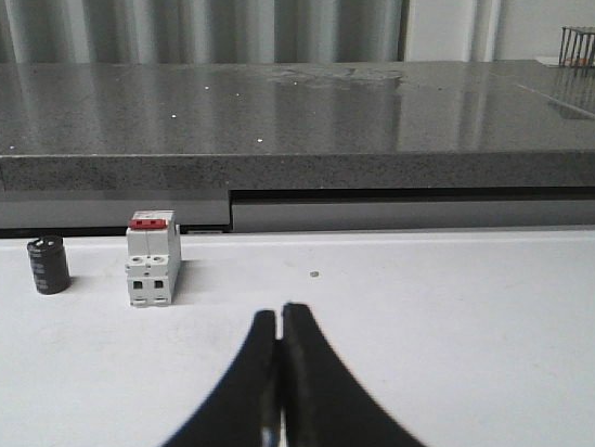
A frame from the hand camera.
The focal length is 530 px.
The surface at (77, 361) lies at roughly sixteen inches from the camera.
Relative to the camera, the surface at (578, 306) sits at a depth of nineteen inches.
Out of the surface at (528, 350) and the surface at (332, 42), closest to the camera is the surface at (528, 350).
